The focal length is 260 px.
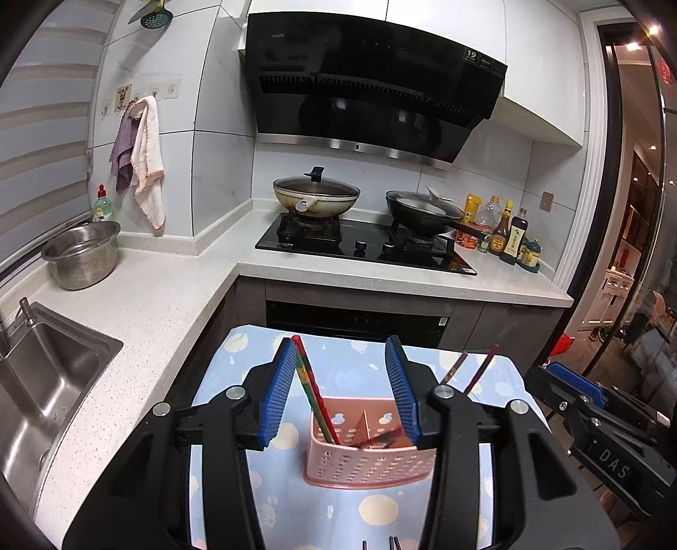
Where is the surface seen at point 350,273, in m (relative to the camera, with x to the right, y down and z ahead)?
(0.030, -0.003, 0.710)

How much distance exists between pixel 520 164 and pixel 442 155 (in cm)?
55.1

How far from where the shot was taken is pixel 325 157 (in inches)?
43.32

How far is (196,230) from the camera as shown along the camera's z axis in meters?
0.661

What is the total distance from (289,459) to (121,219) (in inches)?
32.69

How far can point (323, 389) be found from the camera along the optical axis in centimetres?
42.0

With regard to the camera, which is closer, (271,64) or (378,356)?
(378,356)

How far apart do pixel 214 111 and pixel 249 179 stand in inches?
20.04

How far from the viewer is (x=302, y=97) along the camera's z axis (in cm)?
83.1

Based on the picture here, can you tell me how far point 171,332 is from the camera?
39.4 cm

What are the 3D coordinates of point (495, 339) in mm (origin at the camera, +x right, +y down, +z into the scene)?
(610, 255, 861)

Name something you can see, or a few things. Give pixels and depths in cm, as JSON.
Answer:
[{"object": "counter", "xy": [160, 291], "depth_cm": 49.4}, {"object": "red-and-green chopsticks", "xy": [315, 393], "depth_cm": 23.6}, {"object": "pink basket", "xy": [368, 458], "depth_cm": 21.6}, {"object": "spotted blue cloth", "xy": [350, 368], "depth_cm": 47.0}]

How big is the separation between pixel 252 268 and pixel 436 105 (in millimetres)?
857

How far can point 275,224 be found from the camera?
0.991m

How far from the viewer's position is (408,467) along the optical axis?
0.789ft

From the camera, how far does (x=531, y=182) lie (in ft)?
3.564

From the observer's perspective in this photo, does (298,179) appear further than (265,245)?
Yes

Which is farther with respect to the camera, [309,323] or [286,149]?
[286,149]
